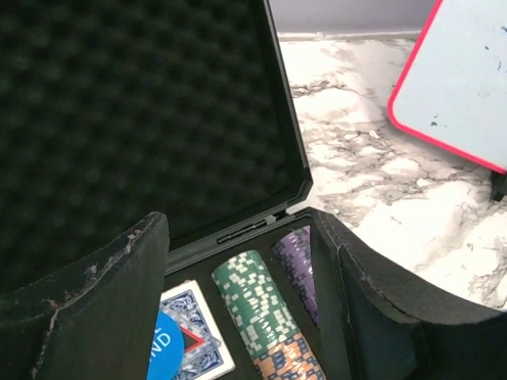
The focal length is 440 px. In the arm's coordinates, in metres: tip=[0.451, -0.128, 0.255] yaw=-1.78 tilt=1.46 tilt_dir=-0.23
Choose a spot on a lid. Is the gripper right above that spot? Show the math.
Lid: at (58, 95)
Spot straight below the gripper: (203, 338)
Gap right in the picture ≈ -0.112 m
Gap up in the picture ≈ 0.141 m
Picture right, in the arm's axes = (cos(yaw), sin(yaw)) = (cos(-1.78), sin(-1.78)) = (-0.208, -0.978)
Picture up, in the arm's axes = (-sin(yaw), cos(yaw)) = (0.978, -0.208)
Move = gap right * picture right + gap up * picture up = -0.112 * (-0.208, -0.978) + 0.141 * (0.978, -0.208) = (0.161, 0.080) m
New position = tip + move = (0.451, -0.128) + (0.161, 0.080) = (0.612, -0.048) m
Length of the move = sqrt(0.161^2 + 0.080^2) = 0.180 m
Lined up (within 0.02 m)? 0.180 >= 0.02, so no
